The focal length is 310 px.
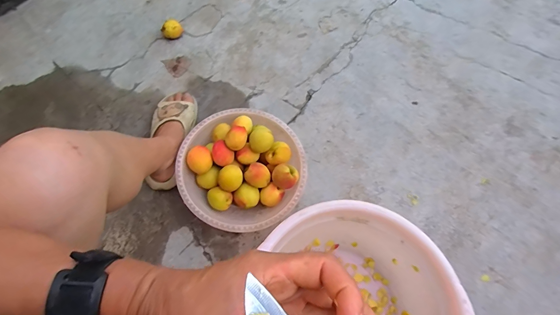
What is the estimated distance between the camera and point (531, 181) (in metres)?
0.81

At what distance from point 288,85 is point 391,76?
293mm

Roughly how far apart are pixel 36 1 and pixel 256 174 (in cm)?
86.1

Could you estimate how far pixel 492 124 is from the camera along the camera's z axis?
2.842 ft

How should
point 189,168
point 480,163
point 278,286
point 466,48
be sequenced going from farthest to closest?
point 466,48 > point 480,163 > point 189,168 > point 278,286

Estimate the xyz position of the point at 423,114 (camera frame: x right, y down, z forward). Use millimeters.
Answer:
(380, -116, 858)

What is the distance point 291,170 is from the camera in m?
0.66

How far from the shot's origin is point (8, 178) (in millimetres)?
258

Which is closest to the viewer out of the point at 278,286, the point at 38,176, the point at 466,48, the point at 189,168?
the point at 278,286

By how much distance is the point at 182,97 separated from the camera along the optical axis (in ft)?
2.50

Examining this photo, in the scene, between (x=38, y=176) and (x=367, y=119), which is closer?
(x=38, y=176)

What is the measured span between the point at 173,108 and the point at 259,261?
0.59m

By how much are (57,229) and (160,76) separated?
62.0 centimetres

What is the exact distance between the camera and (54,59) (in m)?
0.80

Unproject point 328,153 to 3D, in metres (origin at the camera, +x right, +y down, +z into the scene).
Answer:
(0.117, -0.011, 0.787)

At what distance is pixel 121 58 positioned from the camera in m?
0.82

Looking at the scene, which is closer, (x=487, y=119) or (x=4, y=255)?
(x=4, y=255)

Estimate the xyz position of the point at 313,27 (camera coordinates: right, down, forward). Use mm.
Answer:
(101, -398, 940)

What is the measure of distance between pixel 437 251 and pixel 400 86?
477mm

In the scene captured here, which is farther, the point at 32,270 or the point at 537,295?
the point at 537,295

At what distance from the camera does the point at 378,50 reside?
92.4 cm

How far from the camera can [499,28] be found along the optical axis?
1.00 m

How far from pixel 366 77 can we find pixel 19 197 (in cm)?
82.4
